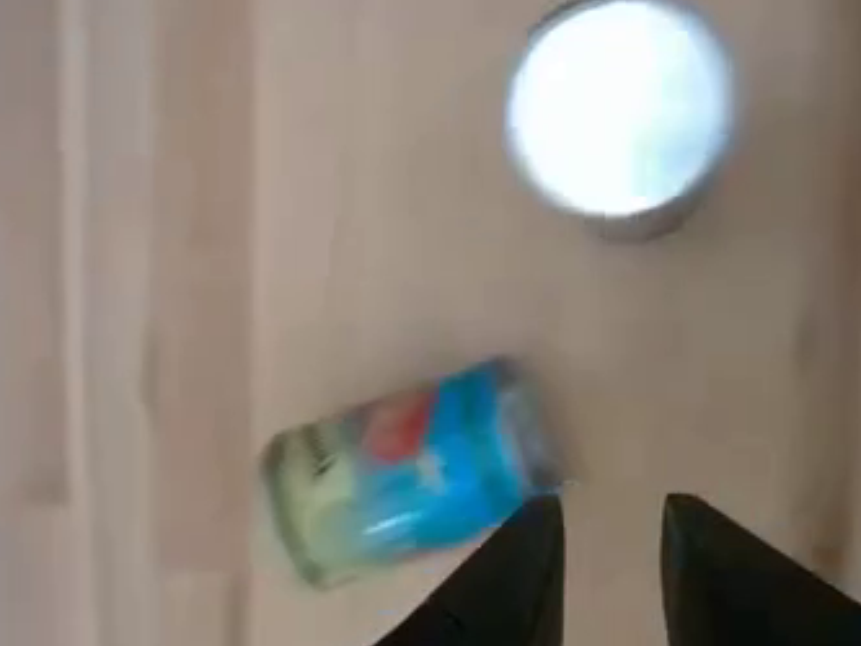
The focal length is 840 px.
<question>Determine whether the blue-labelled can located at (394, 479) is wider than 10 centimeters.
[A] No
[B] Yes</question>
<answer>[A]</answer>
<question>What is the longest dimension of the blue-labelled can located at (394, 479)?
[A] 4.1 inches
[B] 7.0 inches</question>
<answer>[A]</answer>
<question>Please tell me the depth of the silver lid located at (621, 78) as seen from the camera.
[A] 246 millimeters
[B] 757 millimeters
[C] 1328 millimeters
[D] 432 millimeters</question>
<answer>[A]</answer>
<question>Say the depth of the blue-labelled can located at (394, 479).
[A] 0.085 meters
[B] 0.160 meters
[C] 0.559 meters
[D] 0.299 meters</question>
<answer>[D]</answer>
